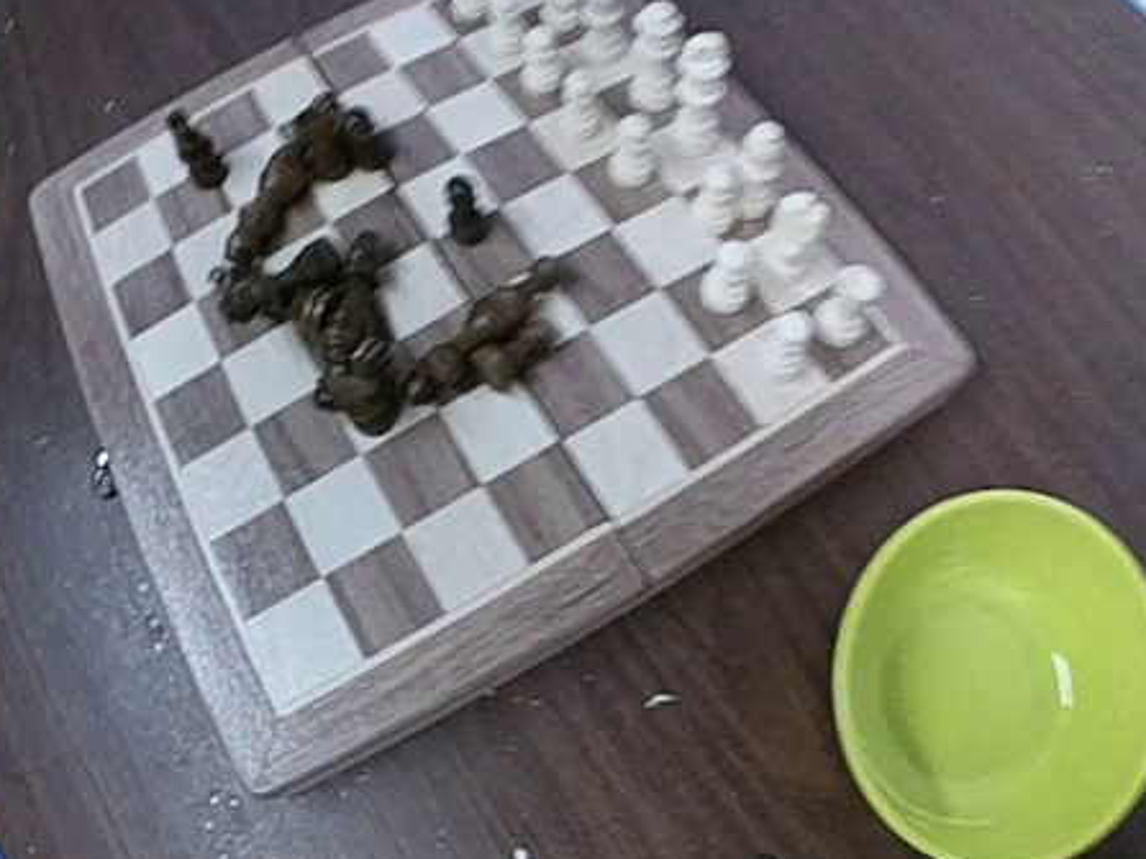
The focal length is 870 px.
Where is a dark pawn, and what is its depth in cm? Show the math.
Pixel: (465, 224)
Edge pixels: (467, 180), (467, 244)
Size in pixels = 244 − 180 = 64 px
Real size ≈ 2.3 cm
Depth = focal length × real size / size in pixels = 870 × 2.3 / 64 = 31.3 cm
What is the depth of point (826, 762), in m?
0.259
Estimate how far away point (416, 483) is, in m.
0.280
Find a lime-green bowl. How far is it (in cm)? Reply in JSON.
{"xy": [1001, 662], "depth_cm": 25.1}
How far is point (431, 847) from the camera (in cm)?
26.1
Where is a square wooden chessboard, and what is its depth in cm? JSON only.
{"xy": [352, 583], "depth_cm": 27.0}
